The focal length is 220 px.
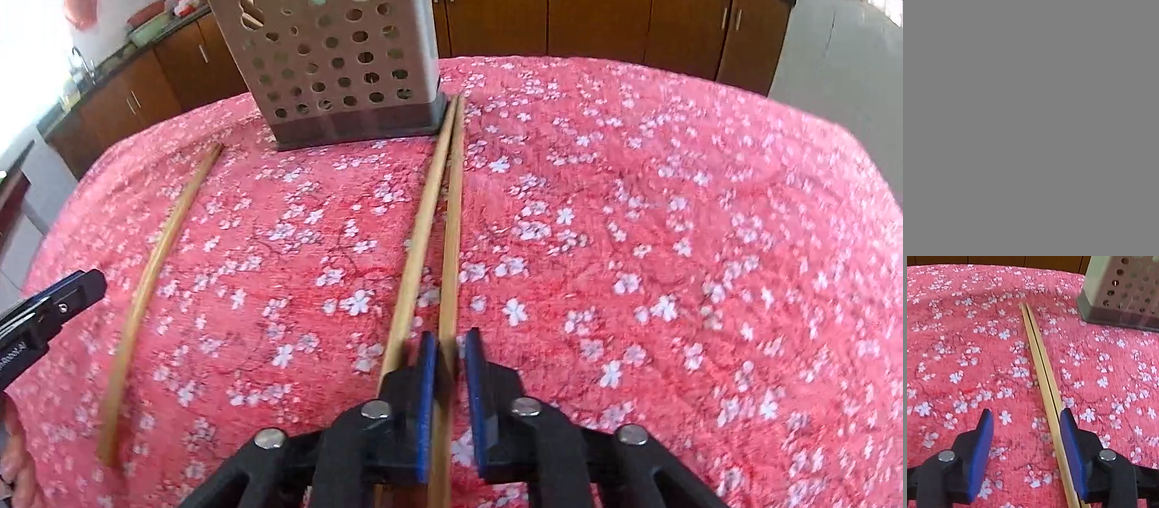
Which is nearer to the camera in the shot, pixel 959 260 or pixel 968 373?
pixel 968 373

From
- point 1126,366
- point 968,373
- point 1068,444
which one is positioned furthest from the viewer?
point 1126,366

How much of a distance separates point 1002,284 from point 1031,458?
0.234m

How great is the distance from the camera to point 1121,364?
0.699ft

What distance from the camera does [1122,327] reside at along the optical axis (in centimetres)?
25.8

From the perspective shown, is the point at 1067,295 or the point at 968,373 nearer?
the point at 968,373

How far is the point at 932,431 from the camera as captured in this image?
0.470ft

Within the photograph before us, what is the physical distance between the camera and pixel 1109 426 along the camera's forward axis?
168 millimetres

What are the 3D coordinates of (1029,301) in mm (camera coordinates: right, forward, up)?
(-4, 257, 101)

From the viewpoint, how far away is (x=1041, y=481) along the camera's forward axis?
136 millimetres

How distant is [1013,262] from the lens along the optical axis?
4.153 ft

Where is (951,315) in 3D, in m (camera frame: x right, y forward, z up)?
(-0.092, 0.222, 0.073)

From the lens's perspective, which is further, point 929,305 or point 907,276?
point 907,276

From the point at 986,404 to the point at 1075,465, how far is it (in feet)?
0.326

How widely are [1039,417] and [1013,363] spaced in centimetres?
5.7

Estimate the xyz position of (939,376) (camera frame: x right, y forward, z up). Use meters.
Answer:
(-0.080, 0.172, 0.003)

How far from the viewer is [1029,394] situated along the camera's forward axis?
177 mm

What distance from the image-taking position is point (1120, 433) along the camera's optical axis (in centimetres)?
16.5

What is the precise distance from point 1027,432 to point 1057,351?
0.091m

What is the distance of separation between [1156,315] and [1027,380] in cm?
20.3

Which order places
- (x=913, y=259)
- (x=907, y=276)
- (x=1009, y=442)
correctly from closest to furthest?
(x=1009, y=442)
(x=907, y=276)
(x=913, y=259)

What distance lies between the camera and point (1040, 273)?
0.313 meters

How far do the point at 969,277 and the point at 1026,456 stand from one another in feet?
0.851
